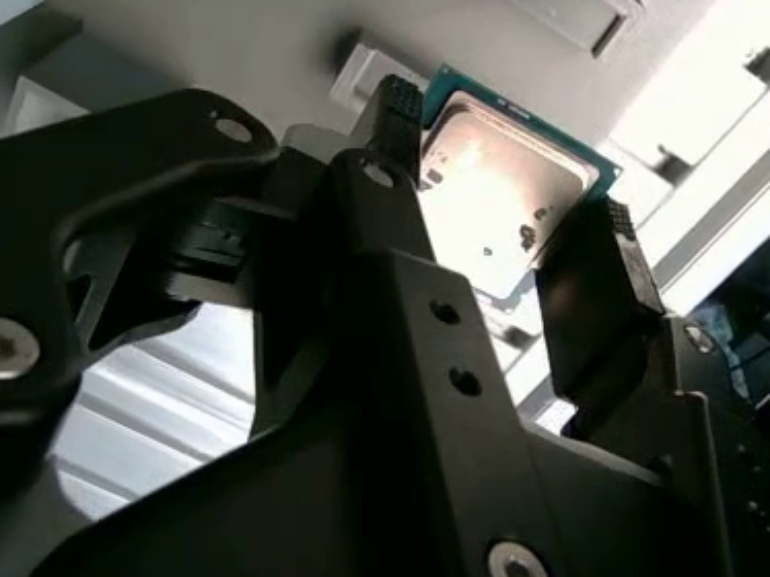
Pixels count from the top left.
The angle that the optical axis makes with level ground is 53 degrees.
